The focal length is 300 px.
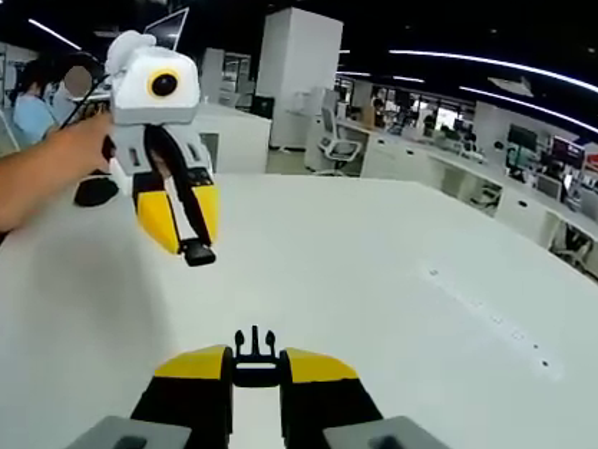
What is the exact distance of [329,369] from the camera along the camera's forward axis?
0.308ft

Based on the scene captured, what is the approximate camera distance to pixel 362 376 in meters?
0.24

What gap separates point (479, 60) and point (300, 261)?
17.462 feet

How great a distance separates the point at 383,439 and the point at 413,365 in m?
0.24

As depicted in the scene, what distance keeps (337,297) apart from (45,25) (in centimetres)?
704.8

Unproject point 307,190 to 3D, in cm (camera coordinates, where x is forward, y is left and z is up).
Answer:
(70.0, -2.0, 7.9)

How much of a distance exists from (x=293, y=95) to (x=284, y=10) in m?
1.52

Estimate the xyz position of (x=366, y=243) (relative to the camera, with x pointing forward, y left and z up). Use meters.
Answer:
(0.491, -0.111, -0.030)

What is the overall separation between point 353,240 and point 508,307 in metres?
0.28

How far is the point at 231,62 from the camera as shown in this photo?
195.80 inches

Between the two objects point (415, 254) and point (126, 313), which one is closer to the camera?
point (126, 313)

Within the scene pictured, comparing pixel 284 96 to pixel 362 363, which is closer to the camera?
pixel 362 363

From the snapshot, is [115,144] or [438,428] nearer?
[438,428]

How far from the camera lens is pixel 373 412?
0.07 metres

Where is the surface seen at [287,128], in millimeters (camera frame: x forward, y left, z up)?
(4713, 160, 1537)

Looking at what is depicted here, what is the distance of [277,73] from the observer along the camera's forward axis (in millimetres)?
4486

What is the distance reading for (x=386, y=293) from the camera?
1.196ft

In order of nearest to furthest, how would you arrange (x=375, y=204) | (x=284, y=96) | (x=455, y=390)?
(x=455, y=390)
(x=375, y=204)
(x=284, y=96)

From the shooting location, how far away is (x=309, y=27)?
13.800ft

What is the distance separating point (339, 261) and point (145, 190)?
11.16 inches

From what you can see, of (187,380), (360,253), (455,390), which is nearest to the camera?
(187,380)

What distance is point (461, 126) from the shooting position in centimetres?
461.6

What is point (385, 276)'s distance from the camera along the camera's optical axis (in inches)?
15.86
